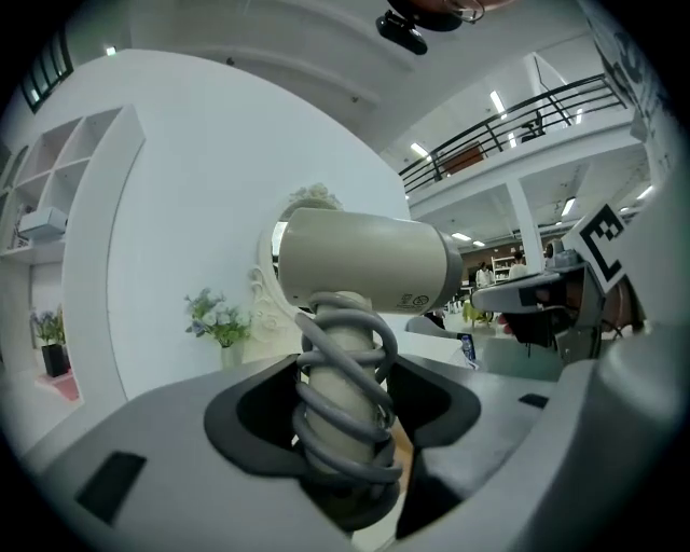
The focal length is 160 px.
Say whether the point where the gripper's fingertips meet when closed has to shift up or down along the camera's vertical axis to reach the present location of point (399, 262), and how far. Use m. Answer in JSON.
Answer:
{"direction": "up", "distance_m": 0.060}

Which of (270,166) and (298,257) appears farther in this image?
(270,166)

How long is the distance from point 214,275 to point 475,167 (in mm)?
3462

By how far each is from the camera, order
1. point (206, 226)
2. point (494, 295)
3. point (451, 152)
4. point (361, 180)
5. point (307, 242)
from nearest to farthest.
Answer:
point (307, 242), point (494, 295), point (206, 226), point (361, 180), point (451, 152)

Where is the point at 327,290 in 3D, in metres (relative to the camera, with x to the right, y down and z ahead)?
(-0.009, 0.008, 0.087)

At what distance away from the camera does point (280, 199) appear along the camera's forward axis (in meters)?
0.699

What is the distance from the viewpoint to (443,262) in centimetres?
8.6

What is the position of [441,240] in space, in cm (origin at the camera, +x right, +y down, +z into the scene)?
(5.9, -2.1, 9.0)

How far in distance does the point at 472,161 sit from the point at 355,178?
285.2 cm

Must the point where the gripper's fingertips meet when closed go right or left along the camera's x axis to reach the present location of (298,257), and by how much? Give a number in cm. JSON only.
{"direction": "left", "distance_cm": 3.2}

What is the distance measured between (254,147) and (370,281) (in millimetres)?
990

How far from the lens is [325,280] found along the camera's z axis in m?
0.085

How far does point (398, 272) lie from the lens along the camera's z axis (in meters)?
0.084

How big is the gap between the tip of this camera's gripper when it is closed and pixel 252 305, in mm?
609

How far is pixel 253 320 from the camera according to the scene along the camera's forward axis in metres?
0.570

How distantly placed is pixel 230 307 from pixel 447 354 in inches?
33.52

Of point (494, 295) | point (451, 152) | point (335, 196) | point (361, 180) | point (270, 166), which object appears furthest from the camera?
point (451, 152)

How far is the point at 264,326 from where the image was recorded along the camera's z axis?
58.8 cm

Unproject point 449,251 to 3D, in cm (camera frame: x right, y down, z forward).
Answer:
(6.3, -1.4, 8.7)

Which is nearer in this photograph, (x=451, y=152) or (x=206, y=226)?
(x=206, y=226)

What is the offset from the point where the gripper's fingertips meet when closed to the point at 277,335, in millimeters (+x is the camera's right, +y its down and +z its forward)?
(-280, 191, 503)

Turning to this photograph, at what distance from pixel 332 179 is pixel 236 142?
1.844 feet

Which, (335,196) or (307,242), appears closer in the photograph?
(307,242)

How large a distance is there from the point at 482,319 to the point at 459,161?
3.578 metres

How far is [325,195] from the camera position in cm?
79.3

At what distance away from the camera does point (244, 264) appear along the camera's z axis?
59.3 centimetres

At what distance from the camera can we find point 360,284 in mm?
85
